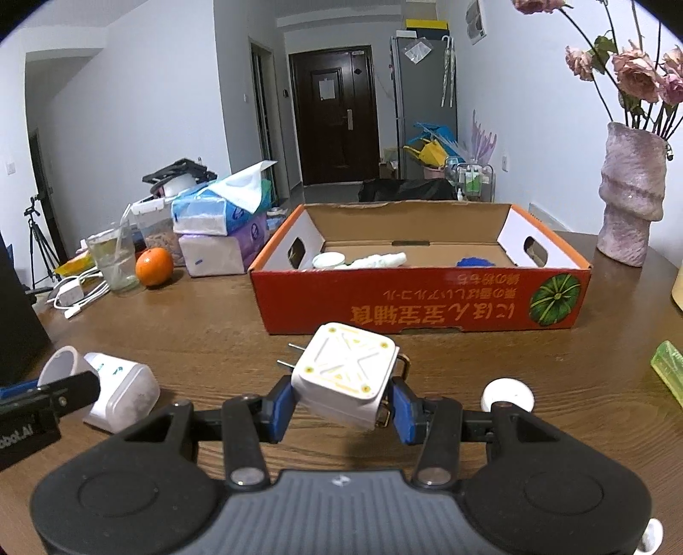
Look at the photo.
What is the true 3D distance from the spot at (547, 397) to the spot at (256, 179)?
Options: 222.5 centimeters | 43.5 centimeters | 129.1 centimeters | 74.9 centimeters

43.5 centimeters

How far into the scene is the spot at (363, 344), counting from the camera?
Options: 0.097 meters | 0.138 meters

0.138 meters

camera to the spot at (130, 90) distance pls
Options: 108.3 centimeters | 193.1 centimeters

193.1 centimeters

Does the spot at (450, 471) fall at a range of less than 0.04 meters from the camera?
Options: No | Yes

No

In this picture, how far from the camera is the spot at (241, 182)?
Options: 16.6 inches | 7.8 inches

16.6 inches

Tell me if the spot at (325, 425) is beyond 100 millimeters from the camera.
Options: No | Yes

Yes

